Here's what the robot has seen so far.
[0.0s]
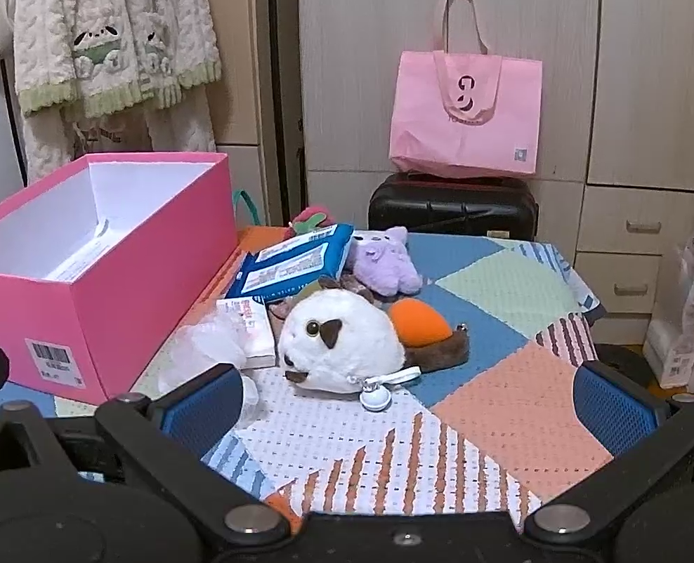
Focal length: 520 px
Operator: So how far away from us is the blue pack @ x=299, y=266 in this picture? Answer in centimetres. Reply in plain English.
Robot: The camera is 45.3cm from the blue pack @ x=299, y=266.
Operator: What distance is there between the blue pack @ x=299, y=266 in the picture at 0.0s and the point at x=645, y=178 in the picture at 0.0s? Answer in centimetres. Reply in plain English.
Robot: My estimate is 104.0cm.
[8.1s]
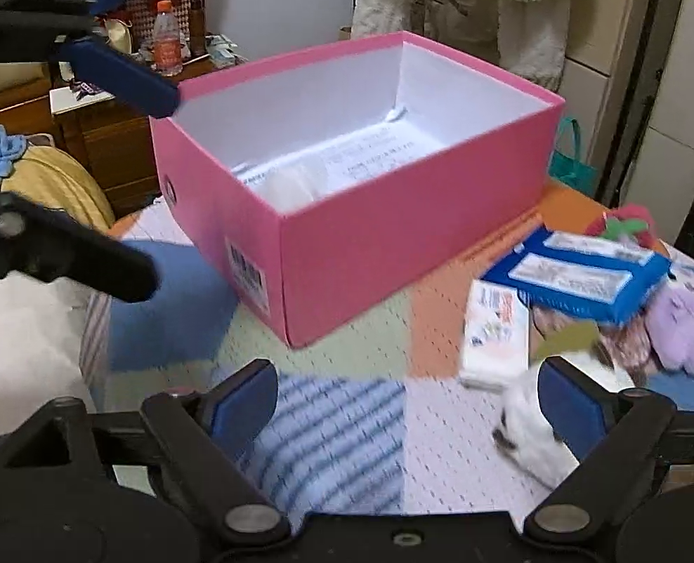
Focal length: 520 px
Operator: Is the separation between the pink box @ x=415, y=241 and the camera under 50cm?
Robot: Yes
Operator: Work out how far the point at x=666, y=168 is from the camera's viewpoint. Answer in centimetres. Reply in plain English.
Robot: It's 97.9cm away.
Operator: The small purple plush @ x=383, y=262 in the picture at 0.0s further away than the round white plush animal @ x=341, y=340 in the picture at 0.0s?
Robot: Yes
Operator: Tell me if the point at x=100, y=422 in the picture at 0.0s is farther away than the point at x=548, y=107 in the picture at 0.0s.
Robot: No
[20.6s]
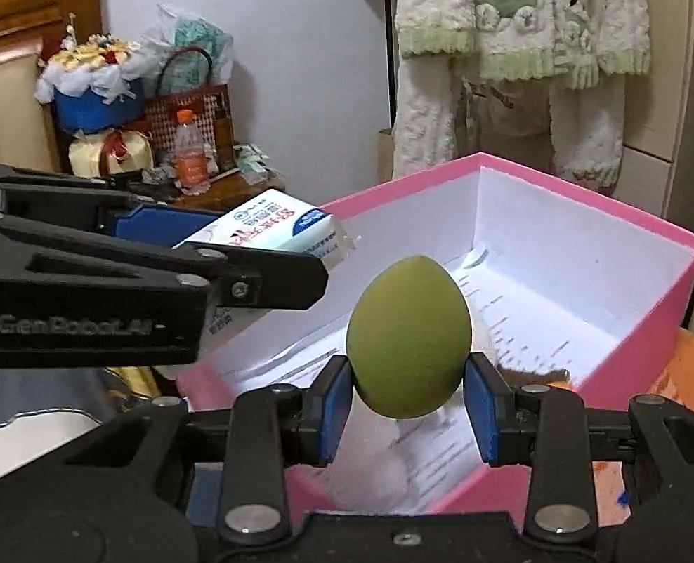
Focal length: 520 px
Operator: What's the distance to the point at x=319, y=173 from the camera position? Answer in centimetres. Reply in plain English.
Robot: The point at x=319, y=173 sits about 151.2cm away.
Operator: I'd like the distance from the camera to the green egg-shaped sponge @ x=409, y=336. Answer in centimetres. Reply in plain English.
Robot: About 13.8cm.
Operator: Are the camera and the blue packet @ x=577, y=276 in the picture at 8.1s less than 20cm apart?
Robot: No
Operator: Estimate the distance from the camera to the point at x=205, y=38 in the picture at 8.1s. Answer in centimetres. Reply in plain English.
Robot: Depth: 112.6cm.
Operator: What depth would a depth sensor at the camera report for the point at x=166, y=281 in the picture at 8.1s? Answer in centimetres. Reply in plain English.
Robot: Roughly 38.1cm from the viewpoint.
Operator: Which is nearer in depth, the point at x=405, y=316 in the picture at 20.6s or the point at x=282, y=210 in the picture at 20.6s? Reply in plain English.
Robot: Going with the point at x=405, y=316 in the picture at 20.6s.
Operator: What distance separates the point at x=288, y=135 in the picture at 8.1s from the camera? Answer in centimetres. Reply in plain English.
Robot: Roughly 49.2cm from the viewpoint.
